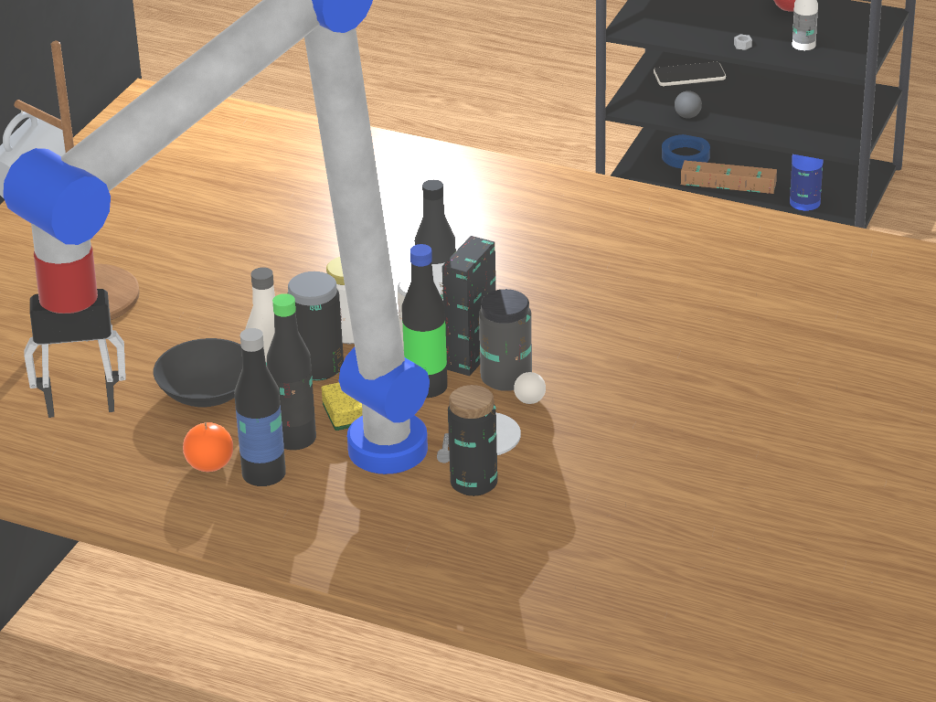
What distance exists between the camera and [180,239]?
401.2 cm

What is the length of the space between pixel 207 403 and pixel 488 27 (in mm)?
2689

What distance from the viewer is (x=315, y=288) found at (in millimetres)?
3629

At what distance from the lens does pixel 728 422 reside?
11.780 feet

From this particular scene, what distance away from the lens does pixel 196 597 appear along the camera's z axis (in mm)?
4471

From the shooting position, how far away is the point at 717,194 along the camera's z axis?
5.48 metres

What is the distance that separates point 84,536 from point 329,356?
0.46 meters

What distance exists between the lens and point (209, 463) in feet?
11.47

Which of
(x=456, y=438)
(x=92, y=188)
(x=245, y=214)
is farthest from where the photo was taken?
(x=245, y=214)

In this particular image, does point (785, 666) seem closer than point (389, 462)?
Yes

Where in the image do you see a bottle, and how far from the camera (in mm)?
[425,321], 3580 mm

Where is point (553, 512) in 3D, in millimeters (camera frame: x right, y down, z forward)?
(114, 215, 3439)

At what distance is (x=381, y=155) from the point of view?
4.20 metres

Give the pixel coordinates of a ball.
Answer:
(529, 388)

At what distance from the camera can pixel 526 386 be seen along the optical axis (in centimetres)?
361.0

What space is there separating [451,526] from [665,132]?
242.3cm

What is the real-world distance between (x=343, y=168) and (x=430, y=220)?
490 millimetres

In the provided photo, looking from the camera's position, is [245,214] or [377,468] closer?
[377,468]

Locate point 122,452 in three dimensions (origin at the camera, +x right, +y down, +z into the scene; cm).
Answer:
(-48.0, 14.0, 357.1)
